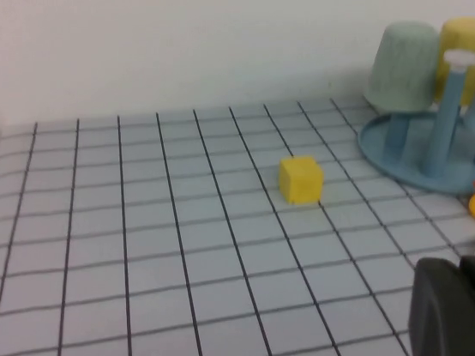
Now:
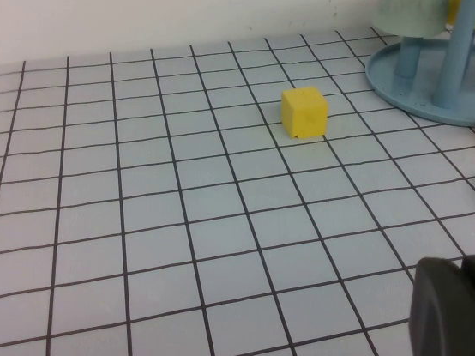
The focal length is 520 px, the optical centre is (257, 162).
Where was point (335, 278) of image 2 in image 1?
[329, 343]
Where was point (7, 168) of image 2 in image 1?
[18, 229]
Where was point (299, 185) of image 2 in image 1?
[295, 250]
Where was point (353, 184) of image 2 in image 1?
[346, 250]
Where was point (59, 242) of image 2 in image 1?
[66, 303]
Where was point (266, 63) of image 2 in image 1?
[265, 129]
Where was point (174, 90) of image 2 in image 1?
[178, 154]
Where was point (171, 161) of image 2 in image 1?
[174, 223]
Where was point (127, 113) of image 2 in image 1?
[133, 176]
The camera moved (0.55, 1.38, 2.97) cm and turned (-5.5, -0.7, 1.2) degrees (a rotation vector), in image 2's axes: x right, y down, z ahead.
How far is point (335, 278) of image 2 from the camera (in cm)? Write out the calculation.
Same point in image 1: (329, 343)
Lens distortion: small
Corrected for the turn = (329, 343) rotated by (5.5, 0.7, -1.2) degrees = (337, 287)
Parallax in y = 287 - 278 = 9 px, too small to triangulate
Estimated depth: about 36.2 cm
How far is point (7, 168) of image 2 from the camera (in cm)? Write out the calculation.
Same point in image 1: (18, 229)
Lens distortion: small
Corrected for the turn = (18, 229) rotated by (5.5, 0.7, -1.2) degrees = (28, 183)
Parallax in x = 28 - 7 = 21 px
Pixels from centre = 28 - 257 = -229 px
Depth = (focal length * move right - pixels from centre * move ahead) / parallax = (520 * 0.55 - (-229) * 2.97) / 21 = (286 - (-680.13)) / 21 = 966.13 / 21 = 46.0 cm
